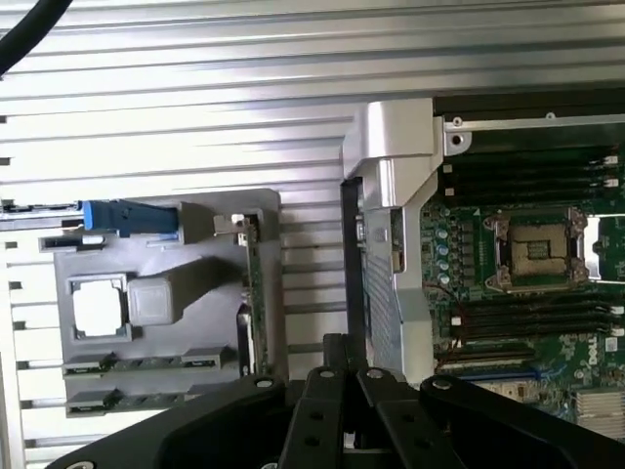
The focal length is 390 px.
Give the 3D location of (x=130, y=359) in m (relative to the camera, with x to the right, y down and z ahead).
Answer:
(-0.175, 0.116, 0.367)

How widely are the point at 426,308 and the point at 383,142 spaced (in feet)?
0.306

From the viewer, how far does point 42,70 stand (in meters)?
0.366

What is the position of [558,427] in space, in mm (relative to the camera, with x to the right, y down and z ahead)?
(54, 42, 84)

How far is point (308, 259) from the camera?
374 mm

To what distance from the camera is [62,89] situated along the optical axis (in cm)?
36.6

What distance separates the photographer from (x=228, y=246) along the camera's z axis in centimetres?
37.0

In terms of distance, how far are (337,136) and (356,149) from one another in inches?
5.77

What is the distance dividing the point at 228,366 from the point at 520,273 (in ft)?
0.954

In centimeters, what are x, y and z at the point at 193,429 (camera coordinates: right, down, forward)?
(-2.6, 4.2, 8.4)

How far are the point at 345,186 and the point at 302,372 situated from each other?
0.187 meters

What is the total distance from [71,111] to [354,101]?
0.273 meters

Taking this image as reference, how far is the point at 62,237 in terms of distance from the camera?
34.2 cm

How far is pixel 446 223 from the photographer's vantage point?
13.98 inches

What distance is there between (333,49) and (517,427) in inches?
14.20

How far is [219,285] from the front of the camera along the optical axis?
0.371m

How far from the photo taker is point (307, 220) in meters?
0.372

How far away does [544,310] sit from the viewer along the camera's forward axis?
359 mm
